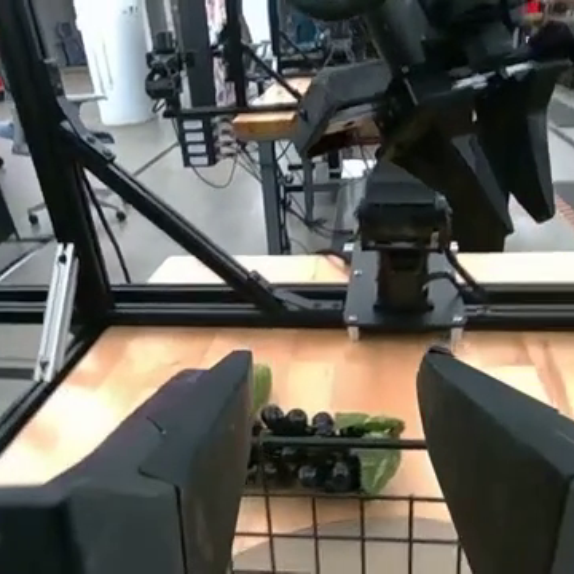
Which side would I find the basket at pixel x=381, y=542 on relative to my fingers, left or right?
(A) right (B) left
A
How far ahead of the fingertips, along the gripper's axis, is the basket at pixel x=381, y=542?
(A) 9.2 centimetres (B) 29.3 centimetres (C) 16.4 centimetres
C
